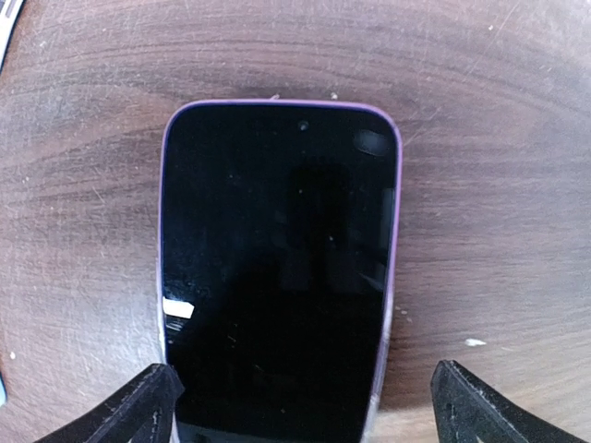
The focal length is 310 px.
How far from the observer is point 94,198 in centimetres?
10.5

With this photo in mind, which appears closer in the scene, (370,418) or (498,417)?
(498,417)

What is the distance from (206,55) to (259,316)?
97 millimetres

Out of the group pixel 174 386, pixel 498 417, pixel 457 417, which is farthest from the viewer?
pixel 174 386

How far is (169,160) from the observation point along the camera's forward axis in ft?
0.309

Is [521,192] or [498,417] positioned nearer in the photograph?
[498,417]

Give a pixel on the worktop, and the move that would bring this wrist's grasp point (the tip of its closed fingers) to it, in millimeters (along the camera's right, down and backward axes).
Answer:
(480, 138), offset (71, -87, -16)

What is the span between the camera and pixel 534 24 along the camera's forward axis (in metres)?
0.109

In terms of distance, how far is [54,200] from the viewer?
105mm

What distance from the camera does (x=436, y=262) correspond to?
0.108 m

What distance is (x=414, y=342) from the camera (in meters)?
0.108

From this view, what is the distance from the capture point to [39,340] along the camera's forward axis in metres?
0.105

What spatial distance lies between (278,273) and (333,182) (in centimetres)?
3.3

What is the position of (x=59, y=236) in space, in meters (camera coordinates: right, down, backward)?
(-0.101, 0.007, -0.105)

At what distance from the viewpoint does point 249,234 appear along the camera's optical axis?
0.314 ft

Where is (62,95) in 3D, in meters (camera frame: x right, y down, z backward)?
(-0.107, -0.056, -0.105)

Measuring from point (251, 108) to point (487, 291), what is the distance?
112 millimetres

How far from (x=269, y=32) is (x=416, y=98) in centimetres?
6.2
